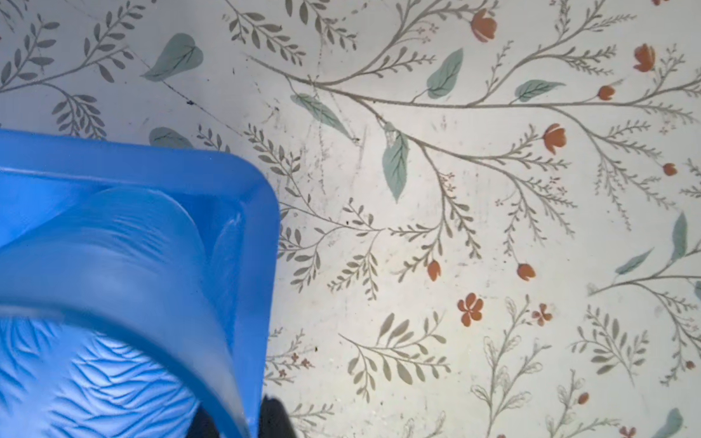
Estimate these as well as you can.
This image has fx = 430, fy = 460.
- distance from camera to the spot at pixel <617, 417> (cm): 31.7
- the spot at pixel <630, 68> z distance from camera (cm): 29.8
- the spot at pixel <492, 343>/the spot at pixel <296, 109> farther from lens: spot at pixel <492, 343>
